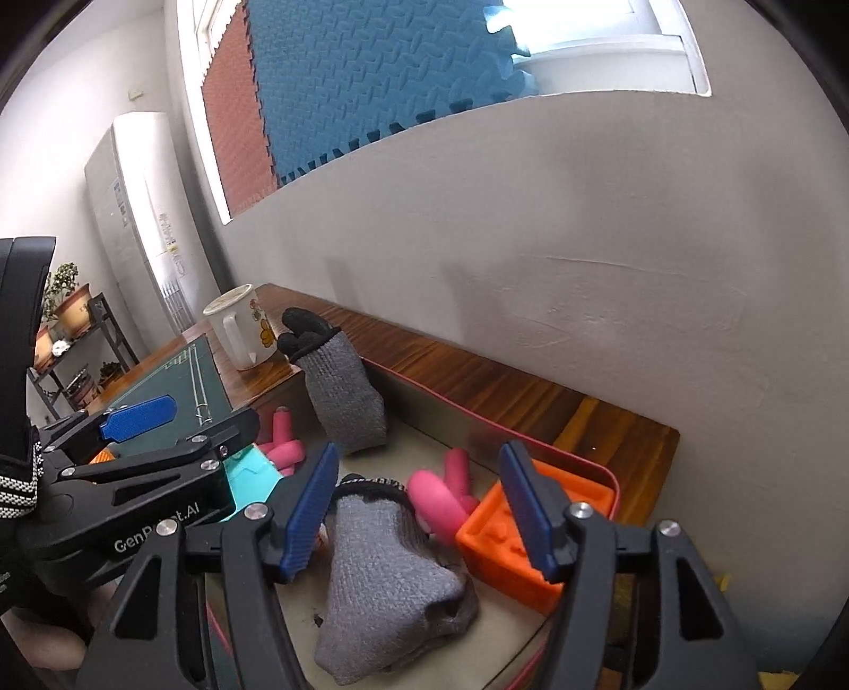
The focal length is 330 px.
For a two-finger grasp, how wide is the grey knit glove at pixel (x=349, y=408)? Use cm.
Looks like 4.6 cm.

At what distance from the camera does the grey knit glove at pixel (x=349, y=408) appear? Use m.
It's 0.229 m away.

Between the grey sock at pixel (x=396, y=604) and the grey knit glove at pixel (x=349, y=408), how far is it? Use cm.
Approximately 15.0 cm.

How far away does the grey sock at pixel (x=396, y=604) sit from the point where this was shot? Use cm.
Around 9.7 cm.

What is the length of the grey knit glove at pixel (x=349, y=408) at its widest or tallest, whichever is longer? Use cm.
Approximately 12.2 cm.

